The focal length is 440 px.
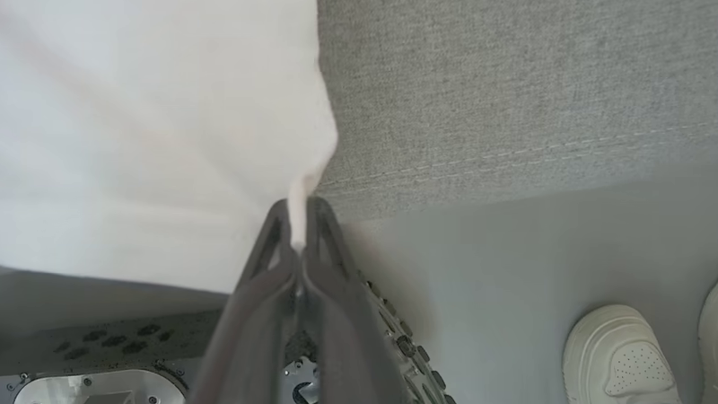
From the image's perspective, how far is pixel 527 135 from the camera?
16.2 cm

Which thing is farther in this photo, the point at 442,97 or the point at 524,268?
the point at 524,268

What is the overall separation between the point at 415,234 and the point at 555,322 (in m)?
0.187

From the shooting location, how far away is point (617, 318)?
1.639ft

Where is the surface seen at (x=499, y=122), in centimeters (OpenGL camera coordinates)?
(4.9, 2.8, -15.9)

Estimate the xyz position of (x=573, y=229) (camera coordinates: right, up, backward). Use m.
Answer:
(0.227, -0.029, -0.493)

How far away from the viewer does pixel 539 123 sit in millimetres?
160

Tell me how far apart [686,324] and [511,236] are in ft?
0.753

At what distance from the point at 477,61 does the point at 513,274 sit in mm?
394

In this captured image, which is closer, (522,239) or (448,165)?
(448,165)

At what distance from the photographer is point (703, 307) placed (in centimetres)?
51.9

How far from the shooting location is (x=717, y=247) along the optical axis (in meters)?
0.503

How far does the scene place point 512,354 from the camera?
517 millimetres

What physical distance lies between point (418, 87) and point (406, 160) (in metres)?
0.026

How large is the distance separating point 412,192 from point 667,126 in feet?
0.304

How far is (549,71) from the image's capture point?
0.153m

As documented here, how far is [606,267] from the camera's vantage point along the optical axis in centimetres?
50.3

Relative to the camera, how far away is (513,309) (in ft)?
1.663

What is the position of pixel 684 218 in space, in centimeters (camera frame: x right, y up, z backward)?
(34.4, -1.7, -49.5)

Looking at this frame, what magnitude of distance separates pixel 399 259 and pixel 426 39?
36.4 centimetres

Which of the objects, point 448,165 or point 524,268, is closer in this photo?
point 448,165
